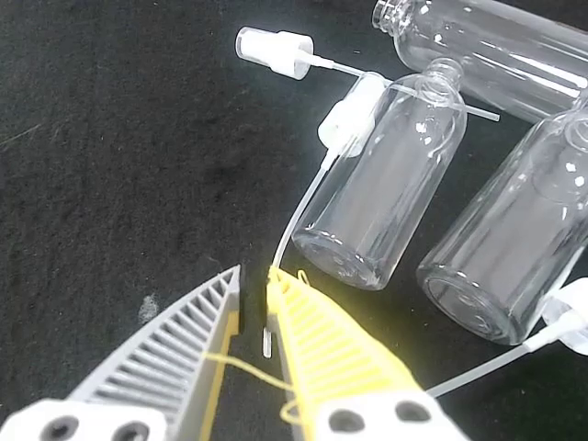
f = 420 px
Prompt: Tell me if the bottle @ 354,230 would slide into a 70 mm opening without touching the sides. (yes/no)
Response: Yes.

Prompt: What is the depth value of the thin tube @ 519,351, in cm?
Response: 16.1 cm.

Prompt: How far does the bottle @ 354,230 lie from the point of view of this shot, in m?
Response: 0.160 m.

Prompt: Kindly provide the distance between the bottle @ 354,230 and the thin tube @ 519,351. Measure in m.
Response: 0.079 m.

